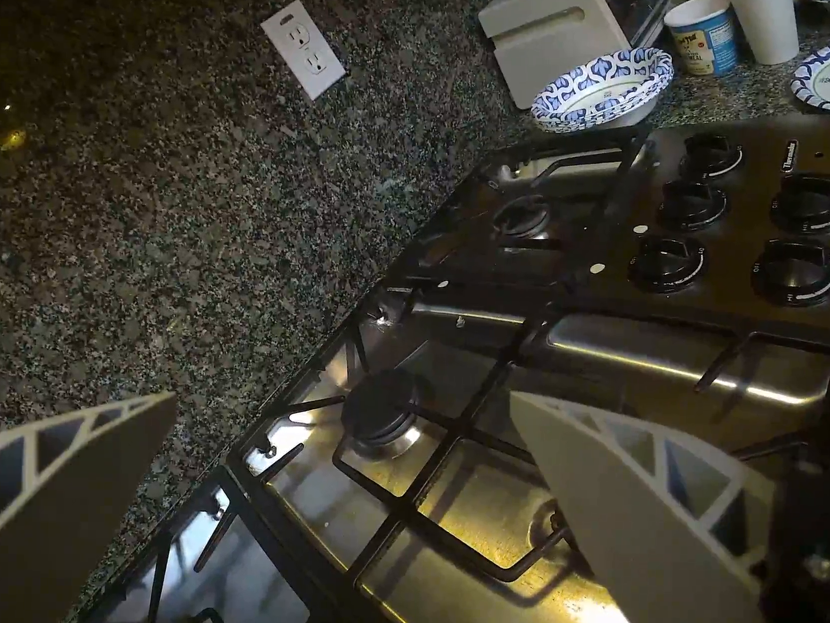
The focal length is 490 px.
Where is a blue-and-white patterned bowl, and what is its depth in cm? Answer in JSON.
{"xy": [624, 96], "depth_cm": 52.7}
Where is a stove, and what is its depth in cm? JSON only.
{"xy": [709, 282], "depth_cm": 35.0}
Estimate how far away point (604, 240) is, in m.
0.46
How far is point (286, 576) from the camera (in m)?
0.36
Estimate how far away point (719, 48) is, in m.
0.54
